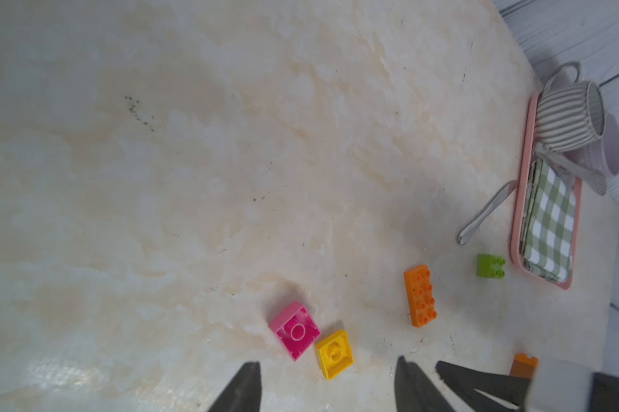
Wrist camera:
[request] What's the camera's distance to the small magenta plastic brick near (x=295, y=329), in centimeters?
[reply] 23.4 centimeters
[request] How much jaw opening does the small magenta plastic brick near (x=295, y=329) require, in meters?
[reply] 0.031 meters
